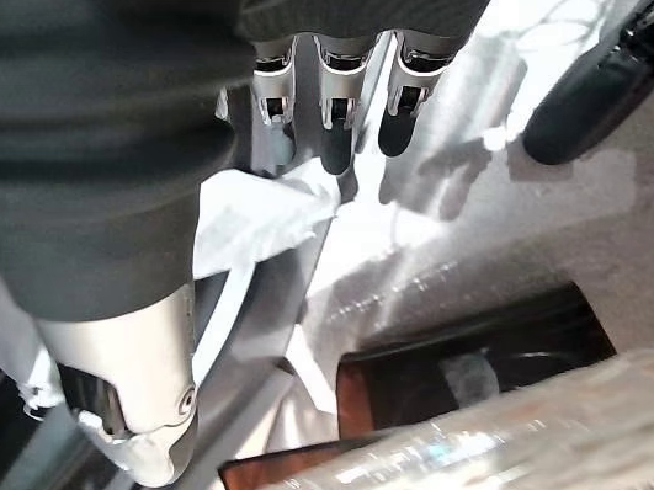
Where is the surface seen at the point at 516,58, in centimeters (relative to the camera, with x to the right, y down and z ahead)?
(20.6, -20.5, 46.6)

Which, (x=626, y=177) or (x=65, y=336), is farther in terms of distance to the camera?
(x=626, y=177)

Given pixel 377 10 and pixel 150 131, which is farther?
pixel 377 10

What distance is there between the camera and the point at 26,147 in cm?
4.9

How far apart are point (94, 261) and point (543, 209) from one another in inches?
20.26

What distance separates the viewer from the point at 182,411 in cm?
9.0

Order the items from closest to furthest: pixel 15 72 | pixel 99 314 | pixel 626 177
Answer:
pixel 15 72
pixel 99 314
pixel 626 177

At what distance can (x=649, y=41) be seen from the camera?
39.4cm

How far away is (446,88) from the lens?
497 millimetres

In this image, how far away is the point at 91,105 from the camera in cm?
4.8

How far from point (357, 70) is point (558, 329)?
0.441 m

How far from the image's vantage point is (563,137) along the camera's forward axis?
0.453 meters

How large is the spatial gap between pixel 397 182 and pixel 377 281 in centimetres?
14.6

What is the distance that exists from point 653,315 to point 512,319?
134mm

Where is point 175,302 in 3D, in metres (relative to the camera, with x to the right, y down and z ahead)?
(-0.031, 0.012, 0.077)

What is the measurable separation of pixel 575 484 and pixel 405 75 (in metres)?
0.157

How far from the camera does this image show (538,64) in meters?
0.460

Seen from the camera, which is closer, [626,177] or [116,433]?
[116,433]

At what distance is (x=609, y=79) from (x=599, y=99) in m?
0.019

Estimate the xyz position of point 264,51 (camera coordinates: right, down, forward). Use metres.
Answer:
(-0.023, -0.069, 0.140)

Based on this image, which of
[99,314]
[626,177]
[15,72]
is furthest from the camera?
[626,177]

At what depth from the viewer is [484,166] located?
0.502 meters

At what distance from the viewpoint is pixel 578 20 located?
17.17 inches
